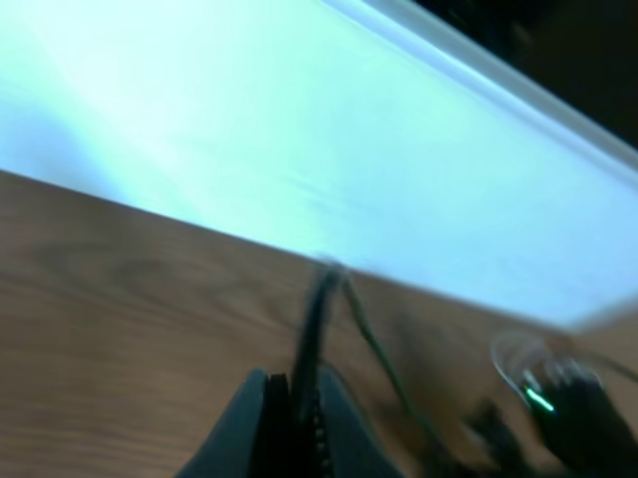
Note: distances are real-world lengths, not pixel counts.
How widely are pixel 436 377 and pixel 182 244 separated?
0.46 metres

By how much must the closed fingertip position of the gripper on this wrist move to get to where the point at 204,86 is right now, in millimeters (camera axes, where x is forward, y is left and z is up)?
(340, 111, 189)

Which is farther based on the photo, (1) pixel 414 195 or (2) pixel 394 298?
(2) pixel 394 298

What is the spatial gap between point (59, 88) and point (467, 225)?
22.23 inches

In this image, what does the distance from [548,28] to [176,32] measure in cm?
126.8

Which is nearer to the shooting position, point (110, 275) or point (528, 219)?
point (110, 275)

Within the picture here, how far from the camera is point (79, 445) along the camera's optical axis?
15.76 inches

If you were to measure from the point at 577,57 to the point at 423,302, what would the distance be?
85.8 cm

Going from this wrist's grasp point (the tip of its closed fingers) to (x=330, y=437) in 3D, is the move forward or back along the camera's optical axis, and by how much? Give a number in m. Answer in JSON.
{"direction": "back", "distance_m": 0.030}

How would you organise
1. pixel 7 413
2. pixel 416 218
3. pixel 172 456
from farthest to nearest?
pixel 416 218 > pixel 172 456 > pixel 7 413

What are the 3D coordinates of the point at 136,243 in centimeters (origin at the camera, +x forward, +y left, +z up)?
(54.7, 23.8, -0.6)

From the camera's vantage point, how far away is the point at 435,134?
515mm

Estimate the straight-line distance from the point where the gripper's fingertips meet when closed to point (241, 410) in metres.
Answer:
0.03

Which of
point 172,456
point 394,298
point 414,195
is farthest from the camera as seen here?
point 394,298

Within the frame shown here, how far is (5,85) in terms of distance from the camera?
0.41 meters

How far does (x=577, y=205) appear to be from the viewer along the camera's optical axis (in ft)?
2.14

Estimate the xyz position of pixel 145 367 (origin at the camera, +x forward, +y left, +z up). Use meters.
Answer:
(0.473, 0.196, -0.145)

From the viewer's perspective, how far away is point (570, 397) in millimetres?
415

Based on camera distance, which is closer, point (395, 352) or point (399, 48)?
point (399, 48)

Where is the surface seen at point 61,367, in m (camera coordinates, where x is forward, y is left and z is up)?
(0.426, 0.265, -0.132)

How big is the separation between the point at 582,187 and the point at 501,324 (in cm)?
38.5

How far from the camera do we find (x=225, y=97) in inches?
17.60

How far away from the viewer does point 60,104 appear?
43.4 cm

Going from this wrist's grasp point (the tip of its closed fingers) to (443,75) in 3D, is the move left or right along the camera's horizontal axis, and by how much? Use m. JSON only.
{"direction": "right", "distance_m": 0.134}

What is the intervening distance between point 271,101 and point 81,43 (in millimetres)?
188

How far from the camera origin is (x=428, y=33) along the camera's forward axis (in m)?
0.43

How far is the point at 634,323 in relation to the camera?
0.94 m
